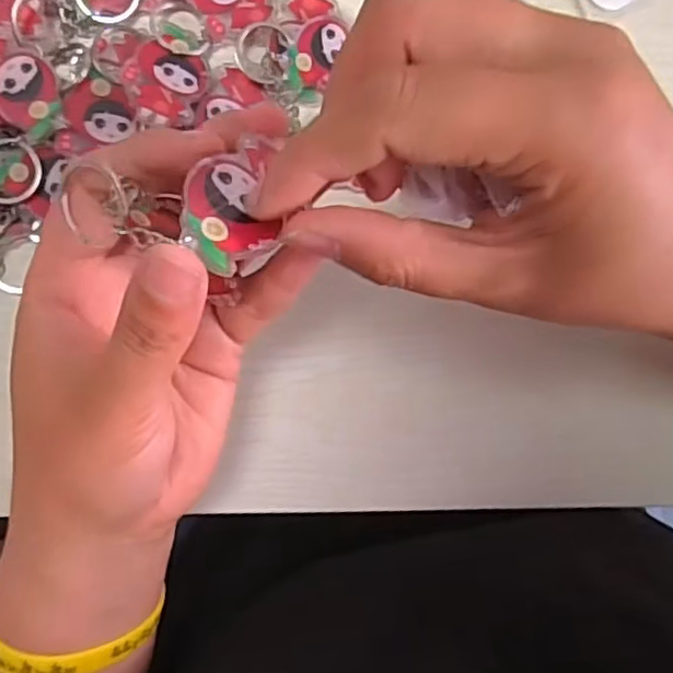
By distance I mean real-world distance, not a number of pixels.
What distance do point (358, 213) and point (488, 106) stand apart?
41 millimetres

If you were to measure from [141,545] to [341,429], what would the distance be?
0.099 metres

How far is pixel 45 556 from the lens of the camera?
0.714ft

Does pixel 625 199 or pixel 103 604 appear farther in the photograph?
pixel 103 604

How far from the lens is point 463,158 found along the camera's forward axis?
0.149m

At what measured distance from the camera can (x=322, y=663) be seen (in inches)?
10.23

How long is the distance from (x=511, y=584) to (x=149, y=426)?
15.6 cm

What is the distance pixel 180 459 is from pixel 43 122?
0.135m

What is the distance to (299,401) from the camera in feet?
0.977

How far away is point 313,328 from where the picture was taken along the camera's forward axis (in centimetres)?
29.7

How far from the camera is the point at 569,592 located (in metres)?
0.257

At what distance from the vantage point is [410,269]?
17.0 cm

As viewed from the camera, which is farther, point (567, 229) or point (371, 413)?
point (371, 413)

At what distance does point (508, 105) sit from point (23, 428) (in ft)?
0.542

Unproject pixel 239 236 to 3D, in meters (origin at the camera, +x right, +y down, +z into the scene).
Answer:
(-0.025, -0.026, 0.179)

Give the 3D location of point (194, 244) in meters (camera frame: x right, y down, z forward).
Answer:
(-0.036, -0.023, 0.172)

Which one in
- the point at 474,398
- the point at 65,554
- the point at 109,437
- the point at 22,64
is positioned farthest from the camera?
the point at 474,398

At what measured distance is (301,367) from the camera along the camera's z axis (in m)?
0.297

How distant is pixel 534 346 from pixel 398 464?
7.6cm

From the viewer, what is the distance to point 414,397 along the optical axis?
29.7cm

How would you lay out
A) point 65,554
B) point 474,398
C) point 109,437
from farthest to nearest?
point 474,398 → point 65,554 → point 109,437

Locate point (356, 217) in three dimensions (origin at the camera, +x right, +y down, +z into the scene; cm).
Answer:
(0.5, -2.9, 16.8)
